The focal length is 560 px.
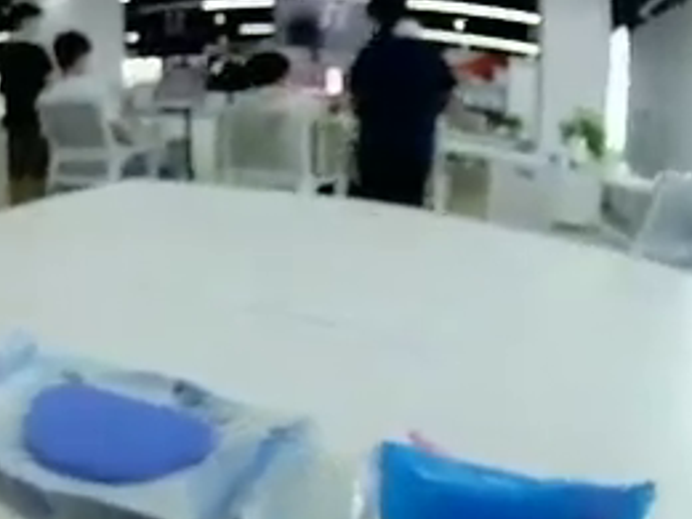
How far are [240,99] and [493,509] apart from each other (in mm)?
2563

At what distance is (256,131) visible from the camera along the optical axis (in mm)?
2588

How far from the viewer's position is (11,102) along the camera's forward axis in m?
3.11

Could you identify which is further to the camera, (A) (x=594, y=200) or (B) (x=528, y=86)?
(B) (x=528, y=86)

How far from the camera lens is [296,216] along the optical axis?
34.45 inches

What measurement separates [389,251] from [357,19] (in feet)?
9.75

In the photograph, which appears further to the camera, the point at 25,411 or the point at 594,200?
the point at 594,200

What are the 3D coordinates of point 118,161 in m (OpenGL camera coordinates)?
(-1.175, 0.560, -2.826)

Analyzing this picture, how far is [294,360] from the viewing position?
1.291 feet

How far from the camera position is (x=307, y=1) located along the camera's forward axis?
3166 mm

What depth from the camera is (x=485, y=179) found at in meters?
3.05

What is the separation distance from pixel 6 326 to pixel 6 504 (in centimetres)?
23.1

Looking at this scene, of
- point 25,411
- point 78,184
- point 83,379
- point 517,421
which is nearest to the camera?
point 25,411

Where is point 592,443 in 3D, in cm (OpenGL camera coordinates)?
(16.7, -10.6, -33.1)

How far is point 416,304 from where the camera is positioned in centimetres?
53.6

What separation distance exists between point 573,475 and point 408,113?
2.47 m

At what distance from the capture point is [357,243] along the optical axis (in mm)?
741

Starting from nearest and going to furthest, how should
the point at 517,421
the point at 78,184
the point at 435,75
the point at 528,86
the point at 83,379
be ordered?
the point at 83,379
the point at 517,421
the point at 435,75
the point at 78,184
the point at 528,86

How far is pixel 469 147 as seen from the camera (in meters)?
3.06

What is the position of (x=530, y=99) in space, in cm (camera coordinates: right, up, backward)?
(194.4, 164.8, -541.7)

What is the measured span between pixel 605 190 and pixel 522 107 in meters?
2.78

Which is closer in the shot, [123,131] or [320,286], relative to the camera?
[320,286]

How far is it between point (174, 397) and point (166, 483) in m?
0.09
